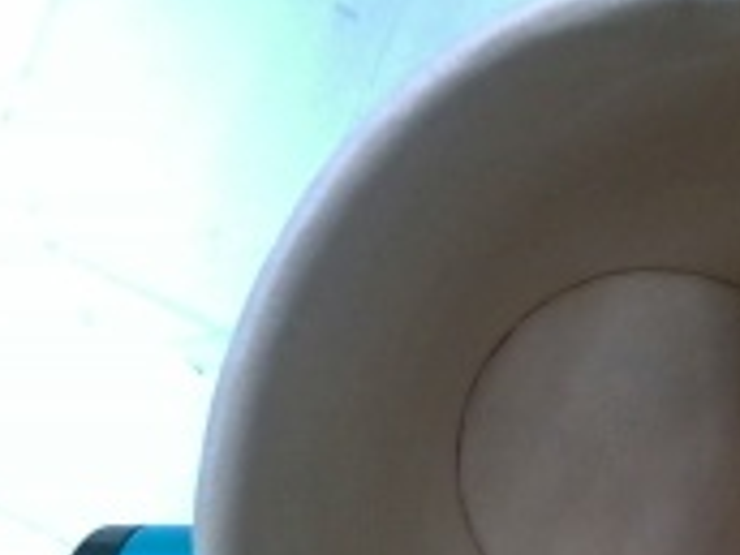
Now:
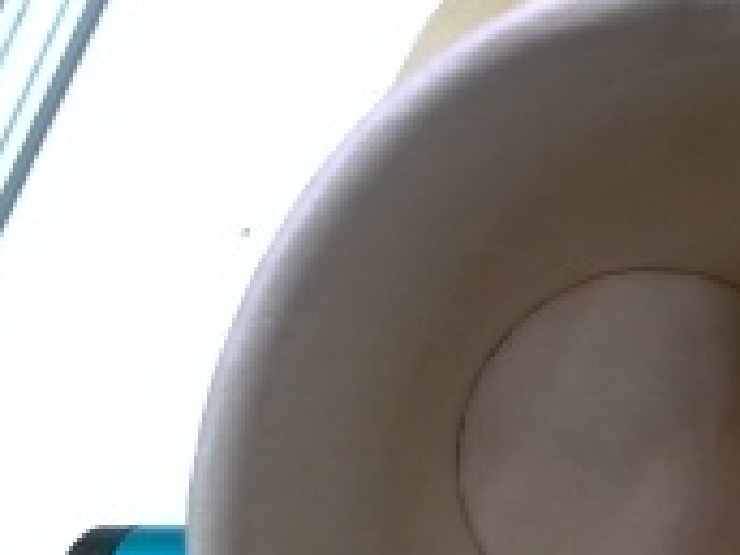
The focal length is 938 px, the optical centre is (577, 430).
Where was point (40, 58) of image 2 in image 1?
out of view
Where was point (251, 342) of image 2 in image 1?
moved
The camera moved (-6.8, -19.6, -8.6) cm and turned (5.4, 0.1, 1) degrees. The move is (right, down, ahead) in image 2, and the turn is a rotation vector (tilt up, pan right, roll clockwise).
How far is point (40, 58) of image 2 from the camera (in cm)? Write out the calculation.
Same point in image 1: out of view, so can't triangulate
Depth by eye ≈ 100.5 cm
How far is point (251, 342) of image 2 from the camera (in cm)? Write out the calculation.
Same point in image 1: it moved, so can't triangulate
Depth by eye ≈ 6.0 cm
